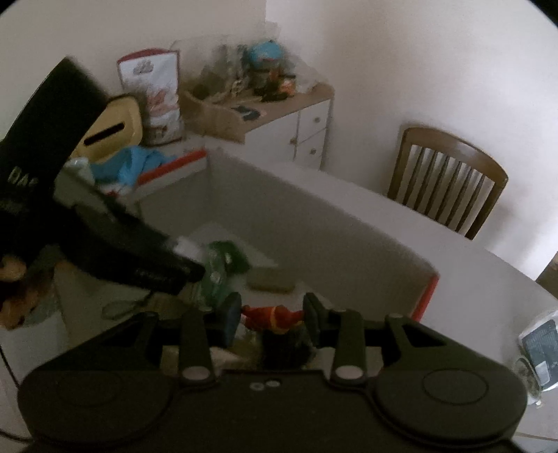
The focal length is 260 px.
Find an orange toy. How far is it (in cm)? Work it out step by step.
Location: (274, 319)
Endpoints: (272, 306), (272, 331)
Size in pixels = 331 - 306 = 25 px
Physical size ≈ 1.4 cm
Distance = focal length * physical size / size in pixels = 260 * 1.4 / 25 = 14.6 cm
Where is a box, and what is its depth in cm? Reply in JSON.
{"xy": [314, 227], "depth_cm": 23.3}
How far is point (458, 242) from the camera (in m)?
0.349
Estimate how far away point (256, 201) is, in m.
0.273
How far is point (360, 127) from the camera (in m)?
0.955
